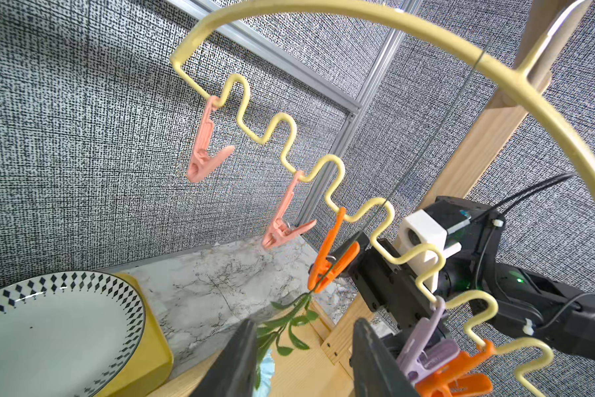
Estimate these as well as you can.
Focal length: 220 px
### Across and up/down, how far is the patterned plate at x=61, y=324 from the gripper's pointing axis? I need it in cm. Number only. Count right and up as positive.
-35.5, -21.0

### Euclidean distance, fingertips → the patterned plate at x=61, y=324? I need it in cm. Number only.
44.1

